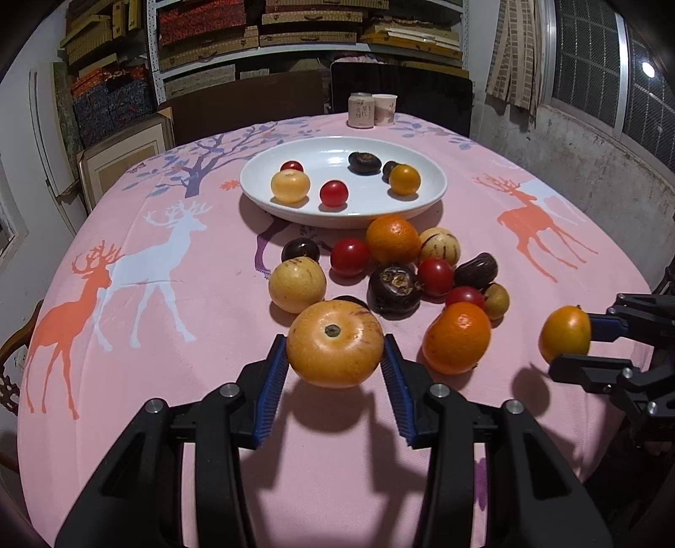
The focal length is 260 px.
Which of the yellow-orange round fruit located at [336, 339] or the paper cup could the wrist camera touch with a longer straight move?
a) the paper cup
b) the yellow-orange round fruit
=> a) the paper cup
In top-left-origin pixel coordinates, is the y of the paper cup minus the y of the yellow-orange round fruit located at [336, 339] positive or negative?
a) negative
b) positive
=> a) negative
Starting a slow upward pan at the bottom of the picture, which would a viewer see before the other: the paper cup or the yellow-orange round fruit located at [336, 339]?
a) the paper cup
b) the yellow-orange round fruit
=> b) the yellow-orange round fruit
If a portrait-mode effect kept the foreground crisp and blurred the background, which of the yellow-orange round fruit located at [336, 339] or the paper cup would end up sharper?
a) the paper cup
b) the yellow-orange round fruit
=> b) the yellow-orange round fruit
